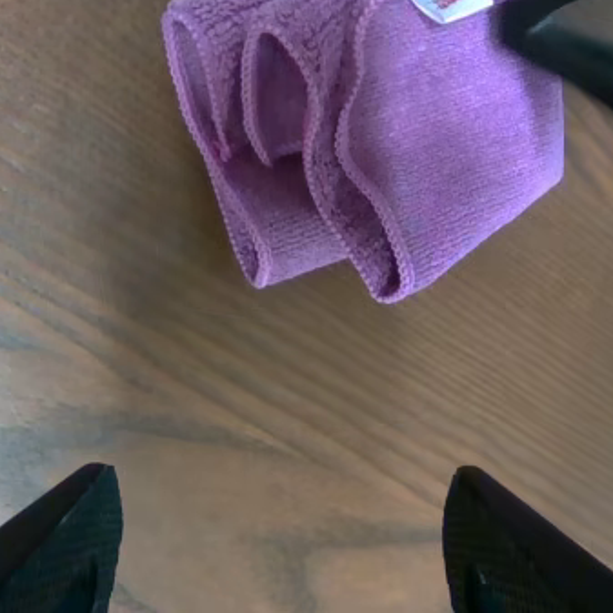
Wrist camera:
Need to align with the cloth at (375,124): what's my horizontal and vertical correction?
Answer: Right by 1.2 inches, then up by 1.4 inches
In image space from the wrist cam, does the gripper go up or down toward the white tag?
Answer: Up
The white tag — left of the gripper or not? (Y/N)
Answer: N
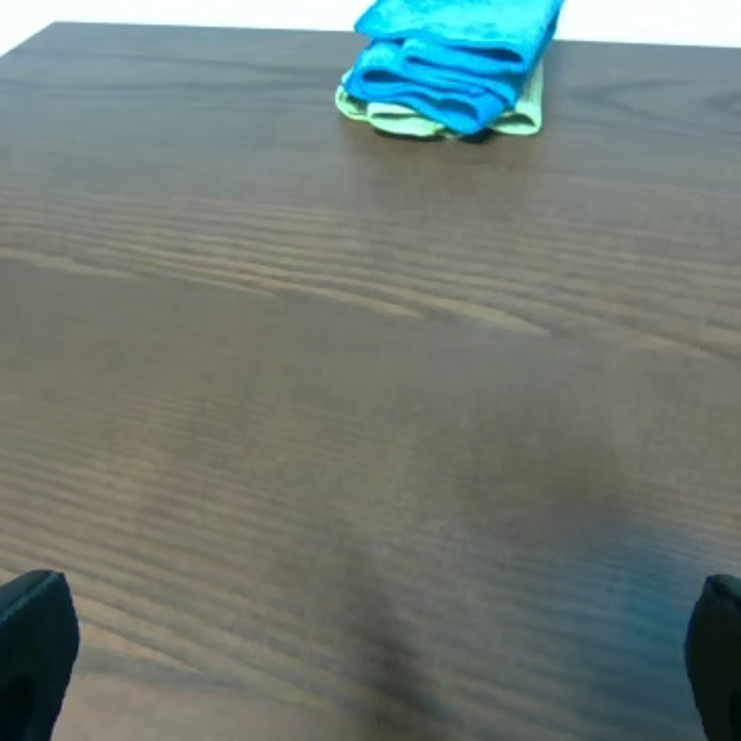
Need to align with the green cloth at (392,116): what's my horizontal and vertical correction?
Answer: Right by 0.4 inches, then up by 1.2 inches
